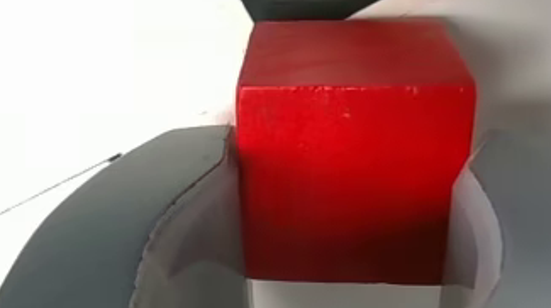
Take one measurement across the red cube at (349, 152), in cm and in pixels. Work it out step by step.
Real size: about 3.7 cm
Endpoints: (239, 152), (468, 152)
Size in pixels = 468 - 239 = 229 px
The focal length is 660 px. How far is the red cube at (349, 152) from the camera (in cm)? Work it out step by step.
Distance from the camera = focal length * real size / size in pixels = 660 * 3.7 / 229 = 10.7 cm
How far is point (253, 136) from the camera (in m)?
0.111
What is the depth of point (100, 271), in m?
0.087
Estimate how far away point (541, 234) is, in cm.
8.1
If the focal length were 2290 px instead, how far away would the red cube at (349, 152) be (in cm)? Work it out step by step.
Distance from the camera = focal length * real size / size in pixels = 2290 * 3.7 / 229 = 37.0 cm
